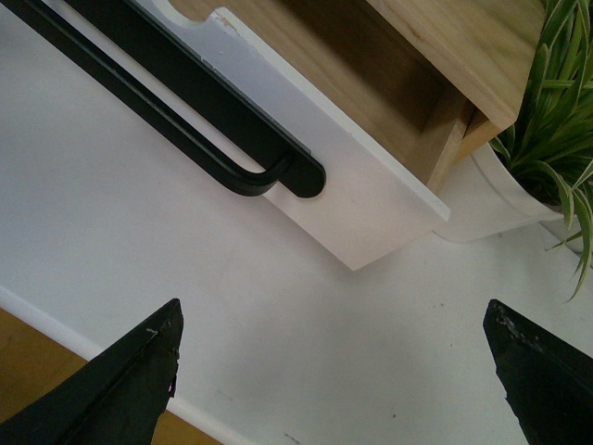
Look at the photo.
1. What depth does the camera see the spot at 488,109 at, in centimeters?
22.7
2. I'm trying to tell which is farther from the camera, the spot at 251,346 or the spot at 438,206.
spot at 251,346
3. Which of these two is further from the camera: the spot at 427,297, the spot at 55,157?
spot at 427,297
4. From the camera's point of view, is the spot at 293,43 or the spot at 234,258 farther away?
spot at 234,258
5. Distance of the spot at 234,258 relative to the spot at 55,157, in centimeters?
17.2
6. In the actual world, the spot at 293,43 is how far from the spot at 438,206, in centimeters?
18.6
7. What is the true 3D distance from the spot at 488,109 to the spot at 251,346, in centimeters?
24.8
